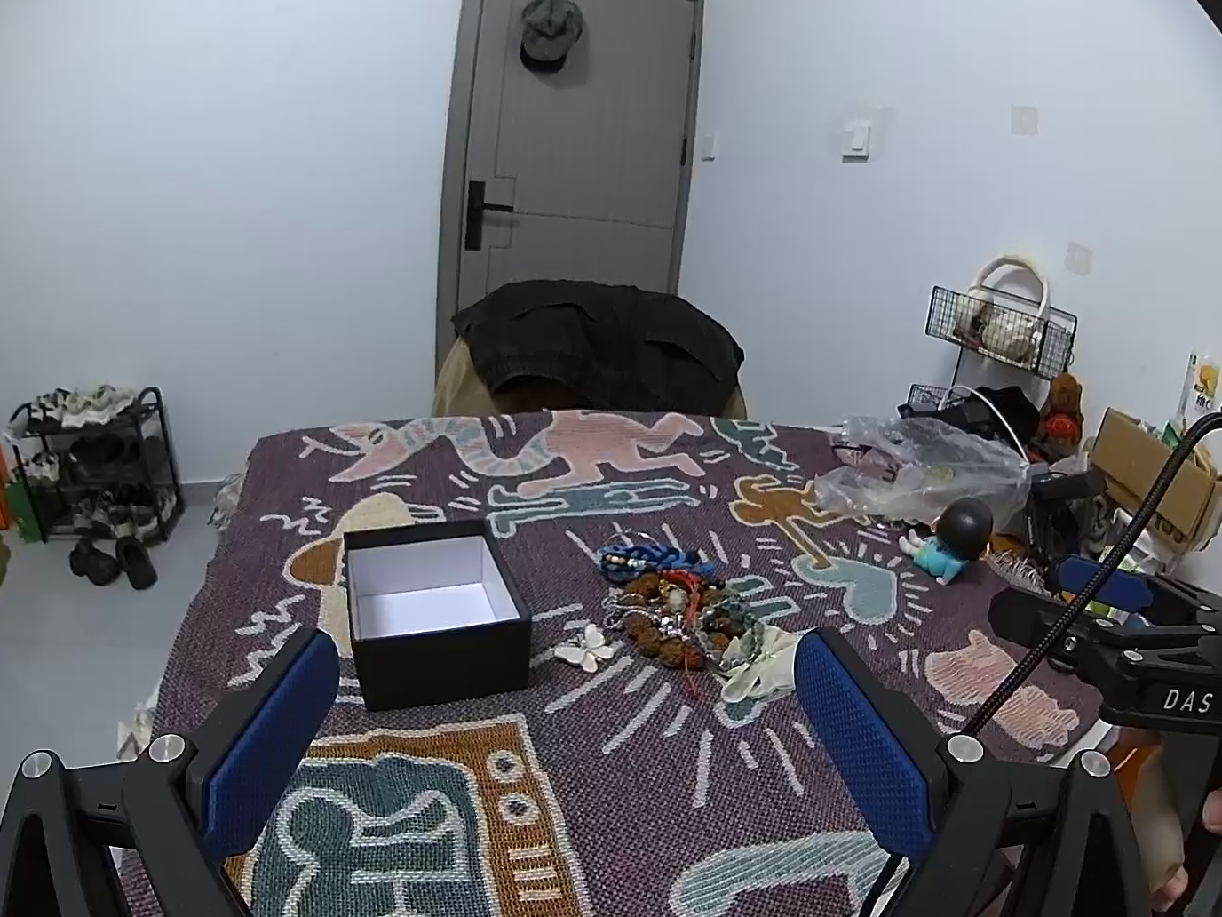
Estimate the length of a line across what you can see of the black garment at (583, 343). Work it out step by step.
True span ≈ 50.0 cm
Endpoints: (454, 328), (741, 363)
Span in the image = √((741 − 454)² + (363 − 328)²) = 289 px
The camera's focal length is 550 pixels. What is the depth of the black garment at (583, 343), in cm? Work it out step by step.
Depth = focal length × true span / span in the image = 550 × 50.0 / 289 = 95.2 cm
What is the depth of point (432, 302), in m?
1.748
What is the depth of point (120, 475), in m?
1.376
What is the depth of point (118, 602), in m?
1.219
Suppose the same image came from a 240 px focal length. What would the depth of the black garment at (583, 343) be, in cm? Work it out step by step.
Depth = focal length × true span / span in the image = 240 × 50.0 / 289 = 41.5 cm
